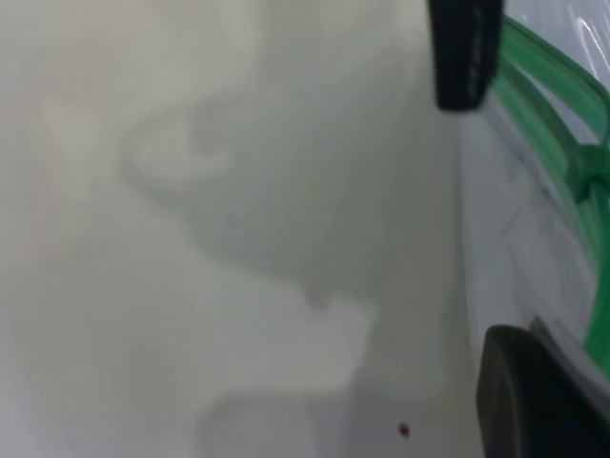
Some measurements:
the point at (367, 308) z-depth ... 25.8cm
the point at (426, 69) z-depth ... 30.2cm
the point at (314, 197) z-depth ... 27.5cm
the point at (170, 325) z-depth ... 25.3cm
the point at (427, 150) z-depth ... 28.6cm
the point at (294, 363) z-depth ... 24.9cm
